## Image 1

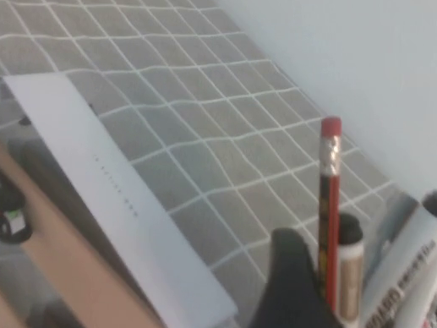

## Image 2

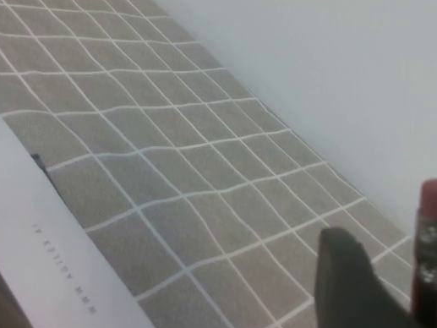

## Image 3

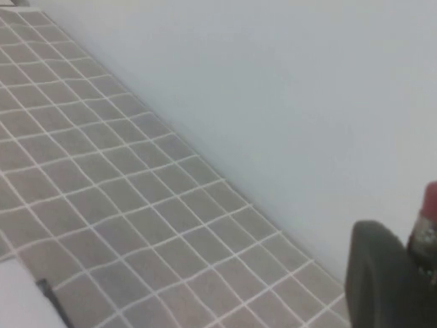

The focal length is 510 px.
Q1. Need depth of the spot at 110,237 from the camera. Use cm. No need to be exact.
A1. Approx. 47 centimetres.

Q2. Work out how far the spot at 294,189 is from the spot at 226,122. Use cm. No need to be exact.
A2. Approx. 11 centimetres.

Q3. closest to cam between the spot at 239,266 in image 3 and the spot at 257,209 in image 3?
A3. The spot at 239,266 in image 3.

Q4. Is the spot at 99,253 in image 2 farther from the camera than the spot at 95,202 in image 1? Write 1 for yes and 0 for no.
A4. 0

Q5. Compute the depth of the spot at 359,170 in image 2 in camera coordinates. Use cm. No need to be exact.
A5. Approx. 46 centimetres.

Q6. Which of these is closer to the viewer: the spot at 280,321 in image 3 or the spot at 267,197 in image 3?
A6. The spot at 280,321 in image 3.

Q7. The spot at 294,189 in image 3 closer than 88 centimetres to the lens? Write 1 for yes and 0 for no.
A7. 1

